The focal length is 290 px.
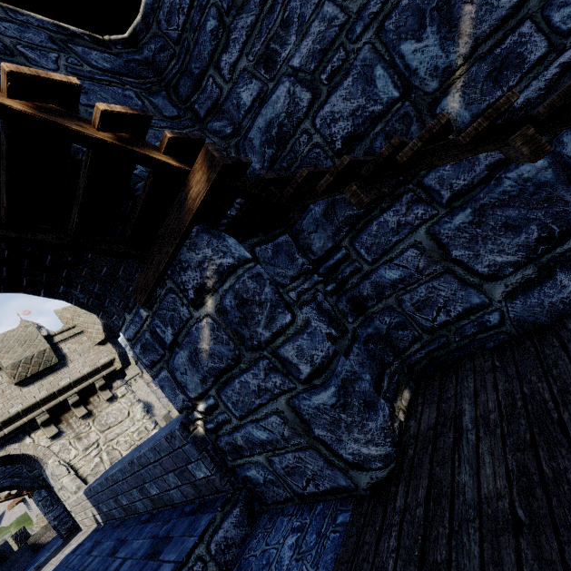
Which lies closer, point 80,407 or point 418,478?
point 418,478

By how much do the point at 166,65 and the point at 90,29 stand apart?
940 mm

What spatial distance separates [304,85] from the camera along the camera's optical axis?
3157 mm

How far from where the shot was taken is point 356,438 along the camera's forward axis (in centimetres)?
240

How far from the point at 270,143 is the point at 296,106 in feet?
1.68

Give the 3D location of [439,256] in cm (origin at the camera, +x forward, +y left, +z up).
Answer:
(308, -163, 31)

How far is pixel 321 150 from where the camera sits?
3.30 metres

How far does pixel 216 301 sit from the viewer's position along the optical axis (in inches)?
104

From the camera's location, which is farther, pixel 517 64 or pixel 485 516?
pixel 517 64

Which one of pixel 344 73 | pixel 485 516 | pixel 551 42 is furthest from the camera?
pixel 344 73

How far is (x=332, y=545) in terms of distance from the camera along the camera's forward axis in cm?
238

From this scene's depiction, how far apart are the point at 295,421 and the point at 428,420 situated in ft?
4.29

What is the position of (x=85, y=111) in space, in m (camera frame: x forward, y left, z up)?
(2.81, 1.93, 1.69)

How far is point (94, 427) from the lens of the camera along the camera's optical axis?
36.1 feet

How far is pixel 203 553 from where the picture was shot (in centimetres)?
299

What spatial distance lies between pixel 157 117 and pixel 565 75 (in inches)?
154

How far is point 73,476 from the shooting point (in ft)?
32.1

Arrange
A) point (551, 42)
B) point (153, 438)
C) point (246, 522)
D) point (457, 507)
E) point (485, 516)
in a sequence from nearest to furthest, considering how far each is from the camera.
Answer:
point (485, 516)
point (457, 507)
point (551, 42)
point (246, 522)
point (153, 438)

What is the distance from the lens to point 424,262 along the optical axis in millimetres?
3172

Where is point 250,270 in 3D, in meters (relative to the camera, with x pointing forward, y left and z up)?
(2.58, 0.31, 0.13)

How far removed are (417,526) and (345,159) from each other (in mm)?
2671

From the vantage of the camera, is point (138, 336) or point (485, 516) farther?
point (138, 336)

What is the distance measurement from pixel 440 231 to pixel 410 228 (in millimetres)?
289
